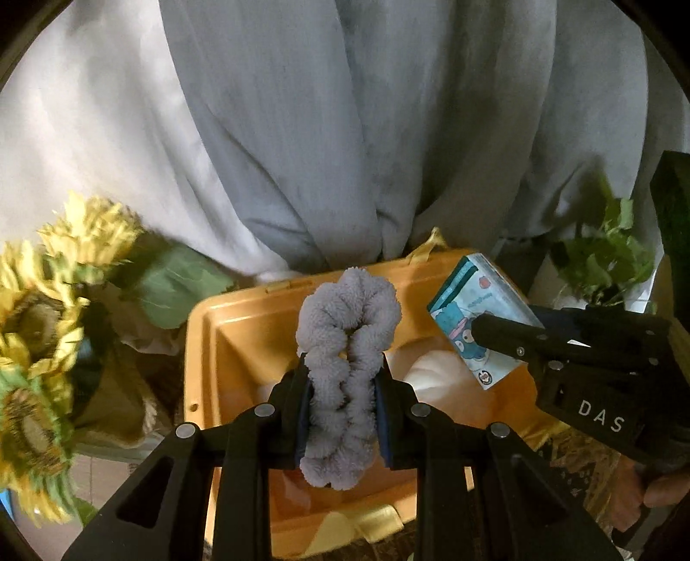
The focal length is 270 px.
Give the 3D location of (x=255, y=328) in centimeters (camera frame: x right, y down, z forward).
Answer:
(-7.6, 3.1, 22.3)

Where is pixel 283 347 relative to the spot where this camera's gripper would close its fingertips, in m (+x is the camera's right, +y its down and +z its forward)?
(-0.057, 0.018, 0.121)

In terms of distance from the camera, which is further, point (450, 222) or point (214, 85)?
point (450, 222)

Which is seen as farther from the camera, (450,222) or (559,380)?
(450,222)

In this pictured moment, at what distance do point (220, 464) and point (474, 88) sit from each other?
0.288 m

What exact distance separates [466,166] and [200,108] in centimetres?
25.4

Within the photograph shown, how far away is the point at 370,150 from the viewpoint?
0.655 ft

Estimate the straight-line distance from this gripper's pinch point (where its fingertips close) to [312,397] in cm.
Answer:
3.7

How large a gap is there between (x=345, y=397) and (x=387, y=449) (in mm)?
32

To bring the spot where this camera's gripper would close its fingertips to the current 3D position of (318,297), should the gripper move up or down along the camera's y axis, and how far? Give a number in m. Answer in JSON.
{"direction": "up", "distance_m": 0.033}

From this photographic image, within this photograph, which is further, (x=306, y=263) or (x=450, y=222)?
(x=306, y=263)

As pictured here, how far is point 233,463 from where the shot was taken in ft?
0.177

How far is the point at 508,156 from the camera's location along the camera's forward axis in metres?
0.175

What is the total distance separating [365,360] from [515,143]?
0.217 meters

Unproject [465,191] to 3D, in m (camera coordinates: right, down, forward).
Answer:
(0.114, -0.094, 0.212)

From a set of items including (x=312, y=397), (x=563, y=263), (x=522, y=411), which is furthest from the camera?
(x=563, y=263)

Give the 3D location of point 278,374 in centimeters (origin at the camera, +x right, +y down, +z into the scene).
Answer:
(-7.1, 9.1, 28.1)

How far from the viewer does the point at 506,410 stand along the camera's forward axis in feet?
0.723

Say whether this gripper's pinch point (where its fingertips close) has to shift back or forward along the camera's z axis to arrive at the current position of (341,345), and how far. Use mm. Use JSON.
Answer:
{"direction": "back", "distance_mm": 30}

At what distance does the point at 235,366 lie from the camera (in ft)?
0.739

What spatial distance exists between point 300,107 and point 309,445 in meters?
0.193

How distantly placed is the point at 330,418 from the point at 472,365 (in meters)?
0.104

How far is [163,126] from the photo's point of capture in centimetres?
16.8

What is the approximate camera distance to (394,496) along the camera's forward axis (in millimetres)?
110

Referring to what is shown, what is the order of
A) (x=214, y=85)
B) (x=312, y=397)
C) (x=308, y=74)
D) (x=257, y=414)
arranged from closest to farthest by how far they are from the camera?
(x=257, y=414), (x=312, y=397), (x=308, y=74), (x=214, y=85)

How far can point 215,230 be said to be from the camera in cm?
24.7

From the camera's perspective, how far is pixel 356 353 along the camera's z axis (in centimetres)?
10.1
